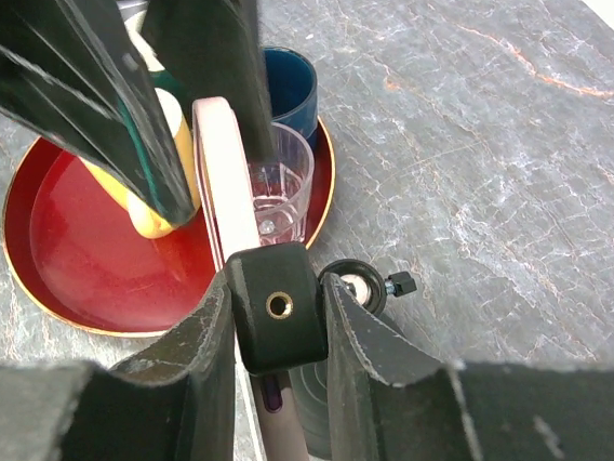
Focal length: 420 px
- Follow the gripper's pointing line: does it get within 40 millimetres of the blue mug at (291,75)? Return a boolean.
- False
- Forward distance along the gripper's pointing direction, fingertips to the blue mug at (291,75)? Roughly is fine. Don't use digits.
- Two hundred fifty-nine millimetres.
